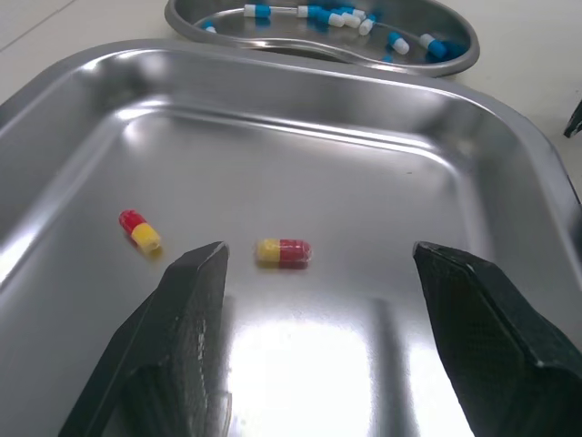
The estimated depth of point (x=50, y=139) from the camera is 13.7 centimetres.
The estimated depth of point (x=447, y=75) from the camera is 18.6 centimetres.
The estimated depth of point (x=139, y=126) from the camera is 16.7 centimetres.
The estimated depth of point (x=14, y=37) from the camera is 21.3 centimetres.
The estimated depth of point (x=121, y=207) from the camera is 13.7 centimetres.
